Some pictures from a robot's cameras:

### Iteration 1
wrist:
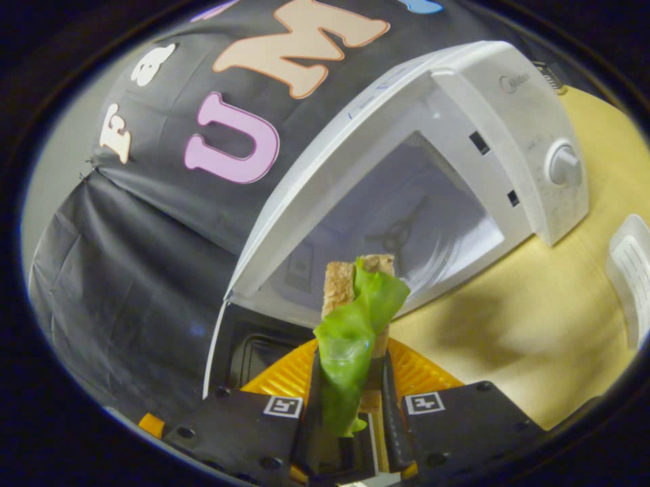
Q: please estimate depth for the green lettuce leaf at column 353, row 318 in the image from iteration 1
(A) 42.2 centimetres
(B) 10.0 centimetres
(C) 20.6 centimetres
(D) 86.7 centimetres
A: B

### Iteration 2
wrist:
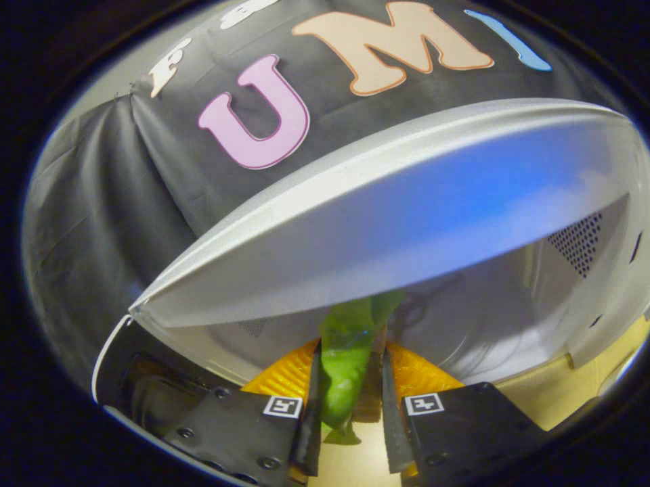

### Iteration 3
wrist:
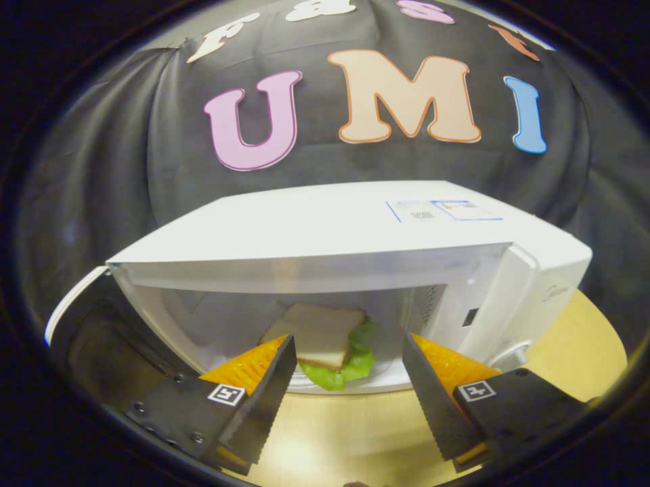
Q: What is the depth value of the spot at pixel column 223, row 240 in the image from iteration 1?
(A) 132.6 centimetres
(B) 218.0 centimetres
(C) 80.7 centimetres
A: C
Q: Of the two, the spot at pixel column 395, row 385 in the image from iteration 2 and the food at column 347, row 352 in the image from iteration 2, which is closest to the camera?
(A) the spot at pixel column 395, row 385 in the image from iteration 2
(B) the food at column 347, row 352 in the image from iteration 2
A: A
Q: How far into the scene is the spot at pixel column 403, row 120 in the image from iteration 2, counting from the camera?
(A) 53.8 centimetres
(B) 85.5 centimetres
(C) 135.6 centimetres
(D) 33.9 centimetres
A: D
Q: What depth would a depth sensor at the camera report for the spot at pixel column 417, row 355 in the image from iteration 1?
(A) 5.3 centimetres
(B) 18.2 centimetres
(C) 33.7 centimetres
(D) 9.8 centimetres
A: D
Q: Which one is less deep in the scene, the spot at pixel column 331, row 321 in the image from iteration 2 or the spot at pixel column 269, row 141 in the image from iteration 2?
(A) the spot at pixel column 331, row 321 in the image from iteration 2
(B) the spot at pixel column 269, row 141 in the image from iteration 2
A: A
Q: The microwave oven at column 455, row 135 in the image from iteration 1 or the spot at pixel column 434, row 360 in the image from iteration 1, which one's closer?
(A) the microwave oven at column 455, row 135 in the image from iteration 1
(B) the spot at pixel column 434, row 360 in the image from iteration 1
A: A
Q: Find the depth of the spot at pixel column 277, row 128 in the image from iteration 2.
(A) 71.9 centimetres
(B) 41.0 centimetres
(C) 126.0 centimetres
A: B
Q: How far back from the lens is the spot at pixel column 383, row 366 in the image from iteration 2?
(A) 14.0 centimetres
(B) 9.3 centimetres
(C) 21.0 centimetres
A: B
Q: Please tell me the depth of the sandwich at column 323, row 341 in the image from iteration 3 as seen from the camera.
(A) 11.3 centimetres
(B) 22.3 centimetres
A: B
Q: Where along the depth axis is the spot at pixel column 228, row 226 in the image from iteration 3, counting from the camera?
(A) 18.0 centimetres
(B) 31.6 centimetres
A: A
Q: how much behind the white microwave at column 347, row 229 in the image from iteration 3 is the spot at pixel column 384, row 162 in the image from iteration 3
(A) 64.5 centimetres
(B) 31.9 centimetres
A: B
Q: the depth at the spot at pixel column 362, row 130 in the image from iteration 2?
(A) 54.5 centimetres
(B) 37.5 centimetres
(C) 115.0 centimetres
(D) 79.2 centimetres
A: B
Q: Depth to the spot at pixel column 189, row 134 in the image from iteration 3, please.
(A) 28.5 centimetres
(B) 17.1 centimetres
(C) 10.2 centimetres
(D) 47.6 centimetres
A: D
